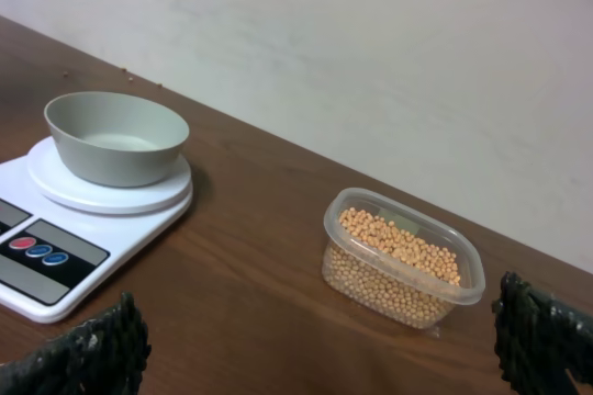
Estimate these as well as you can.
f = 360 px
1. Is the tub at 403,291 more than 8 centimeters wide, edge to edge? Reply YES or NO.
YES
2. How far away does the bowl at 116,134 sit from the point where this was shot? Roughly is fine.
about 38 centimeters
3. What's the as-the-crow-flies distance from the beans at 403,247 to the bowl at 116,134? Roughly is fine.
about 32 centimeters
4. which is nearer, the scale at 67,273 or the beans at 403,247
the scale
5. please estimate depth for the tub at 403,291
Roughly is fine.
about 32 centimeters
